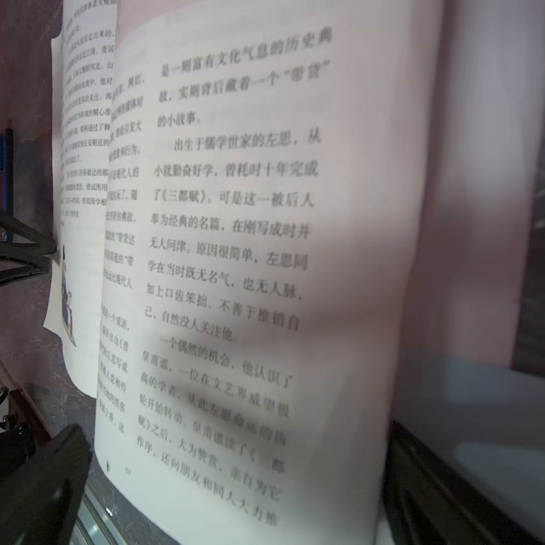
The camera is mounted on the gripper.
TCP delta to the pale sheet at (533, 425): Right: 79 millimeters, up: 18 millimeters, back: 8 millimeters
